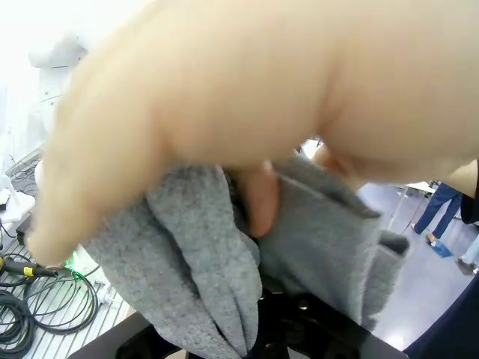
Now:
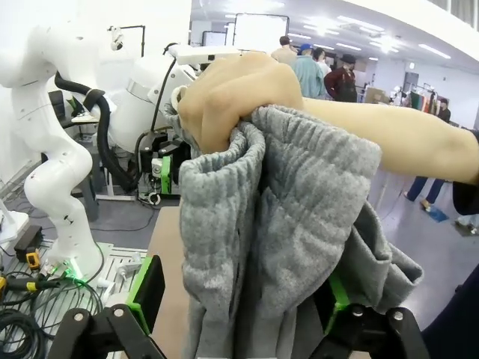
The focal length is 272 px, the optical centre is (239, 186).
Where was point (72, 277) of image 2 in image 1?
[70, 269]
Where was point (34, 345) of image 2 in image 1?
[23, 330]
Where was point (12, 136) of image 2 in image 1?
[29, 117]
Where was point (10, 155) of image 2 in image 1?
[25, 136]
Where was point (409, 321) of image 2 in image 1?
on the gripper
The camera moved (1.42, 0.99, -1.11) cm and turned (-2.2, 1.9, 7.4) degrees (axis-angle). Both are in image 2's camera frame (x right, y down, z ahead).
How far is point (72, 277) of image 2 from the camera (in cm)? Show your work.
Same point in image 1: (70, 269)
Lens distortion: too large to triangulate
Depth ≈ 68.8 cm
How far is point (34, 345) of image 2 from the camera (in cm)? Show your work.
Same point in image 1: (23, 330)
Lens distortion: too large to triangulate
Depth ≈ 46.8 cm
